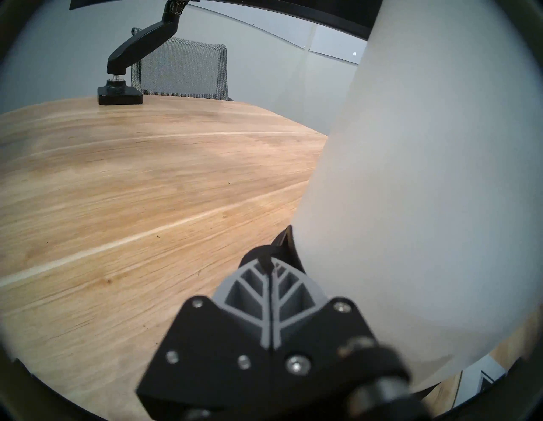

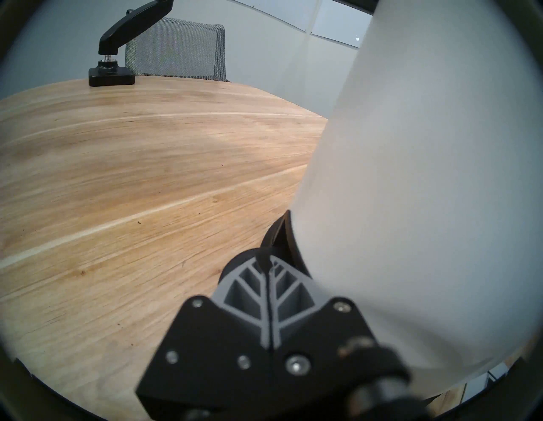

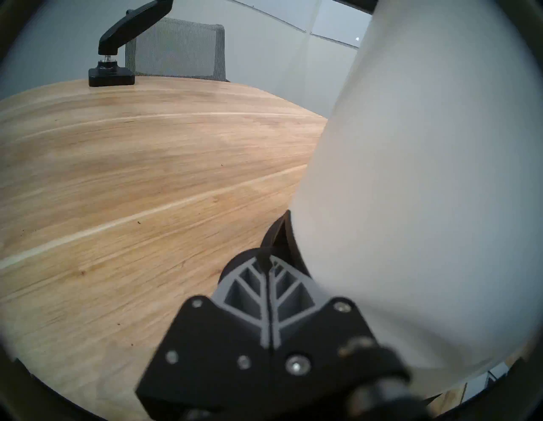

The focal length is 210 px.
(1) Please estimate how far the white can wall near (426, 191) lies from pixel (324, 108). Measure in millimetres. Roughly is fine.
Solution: 2315 millimeters.
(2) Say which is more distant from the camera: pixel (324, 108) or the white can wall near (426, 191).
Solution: Pixel (324, 108).
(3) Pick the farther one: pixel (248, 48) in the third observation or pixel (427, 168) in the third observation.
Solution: Pixel (248, 48) in the third observation.
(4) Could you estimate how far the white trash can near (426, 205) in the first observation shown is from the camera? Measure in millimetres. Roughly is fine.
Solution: 60 millimeters.
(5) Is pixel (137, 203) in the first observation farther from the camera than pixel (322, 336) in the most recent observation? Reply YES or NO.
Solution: YES.
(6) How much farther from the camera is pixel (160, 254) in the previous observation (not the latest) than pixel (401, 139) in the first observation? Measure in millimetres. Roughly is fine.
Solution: 62 millimeters.
